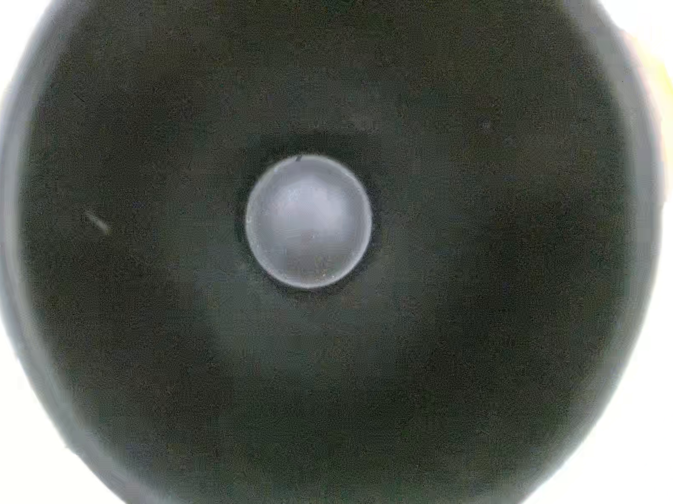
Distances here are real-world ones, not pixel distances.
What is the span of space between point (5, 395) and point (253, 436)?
18.1 cm

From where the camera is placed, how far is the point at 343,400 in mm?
76

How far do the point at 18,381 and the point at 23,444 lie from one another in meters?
0.03

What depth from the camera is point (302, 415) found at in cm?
7.0

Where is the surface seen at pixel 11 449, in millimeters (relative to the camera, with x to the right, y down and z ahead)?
(-178, 102, 135)

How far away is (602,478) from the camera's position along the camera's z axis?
0.17 m

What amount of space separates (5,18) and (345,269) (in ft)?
0.66

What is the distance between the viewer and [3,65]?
0.385 ft

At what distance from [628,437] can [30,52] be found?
0.27 meters

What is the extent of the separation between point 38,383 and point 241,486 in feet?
0.11

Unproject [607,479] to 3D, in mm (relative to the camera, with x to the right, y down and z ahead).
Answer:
(143, 114, 175)

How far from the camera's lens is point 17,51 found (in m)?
0.12

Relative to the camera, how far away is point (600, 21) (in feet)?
0.12

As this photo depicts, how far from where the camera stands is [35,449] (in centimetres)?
13.6

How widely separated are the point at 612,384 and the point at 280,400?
0.06 m

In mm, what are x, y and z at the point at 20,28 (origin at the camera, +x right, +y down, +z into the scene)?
(-155, -103, 117)

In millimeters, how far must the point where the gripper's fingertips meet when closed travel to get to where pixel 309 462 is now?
39

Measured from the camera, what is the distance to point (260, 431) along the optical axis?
6.0cm

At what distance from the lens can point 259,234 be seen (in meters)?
0.13
